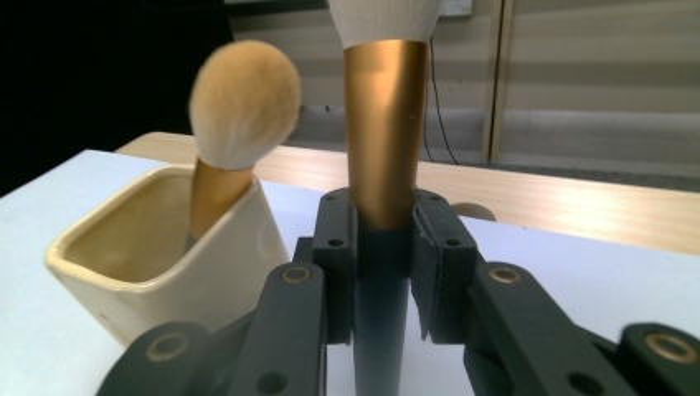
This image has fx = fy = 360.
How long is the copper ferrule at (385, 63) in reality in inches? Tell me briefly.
I'd guess 1.5 in.
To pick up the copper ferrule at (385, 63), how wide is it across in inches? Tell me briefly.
About 0.6 in, judging by the image.
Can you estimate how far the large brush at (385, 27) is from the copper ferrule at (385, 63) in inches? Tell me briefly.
The distance is about 0.3 in.
